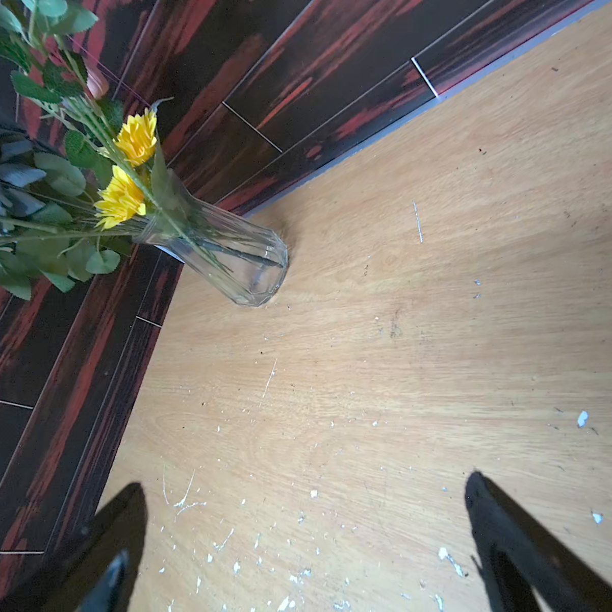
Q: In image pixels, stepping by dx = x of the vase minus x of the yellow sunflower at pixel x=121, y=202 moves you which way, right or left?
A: right
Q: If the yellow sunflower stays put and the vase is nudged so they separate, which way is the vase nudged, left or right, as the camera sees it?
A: right
